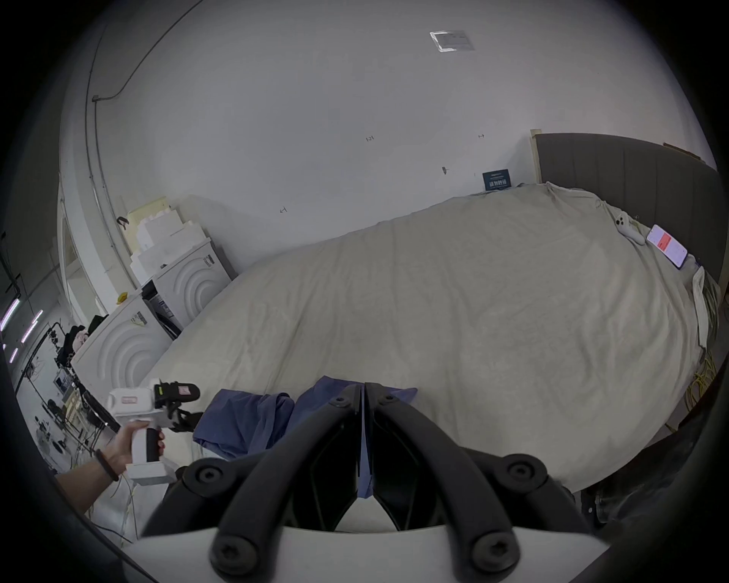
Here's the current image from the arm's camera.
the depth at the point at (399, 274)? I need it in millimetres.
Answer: That's 574 mm.
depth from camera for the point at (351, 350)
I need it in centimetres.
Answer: The camera is 40.7 cm from the point at (351, 350).
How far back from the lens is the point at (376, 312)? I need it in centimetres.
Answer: Estimated at 47.4 cm.
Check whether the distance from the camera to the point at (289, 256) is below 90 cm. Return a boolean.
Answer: false
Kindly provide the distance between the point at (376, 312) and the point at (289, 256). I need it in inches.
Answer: I get 34.6 in.
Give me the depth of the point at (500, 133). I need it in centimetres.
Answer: Around 84.3 cm.
